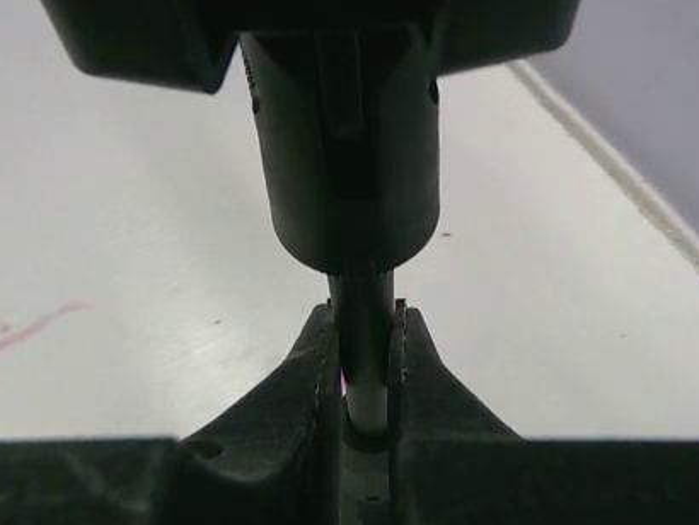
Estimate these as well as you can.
> Depth-wise, which is further back, the surface at (268,232) or the surface at (442,43)? Reply in plain English.
Depth comparison of the surface at (268,232) and the surface at (442,43): the farther is the surface at (268,232).
> Could you work out the distance between the surface at (58,333) and the surface at (268,232)? Reply in plain English.
distance from the surface at (58,333) to the surface at (268,232) is roughly 5.3 in
> Depth check: is the surface at (321,75) in front of the surface at (58,333) from the camera's point of view? True or false?
true
> what is distance of the surface at (585,17) to the camera
Reply in plain English.
The distance from the camera to the surface at (585,17) comes out to 16.7 in.
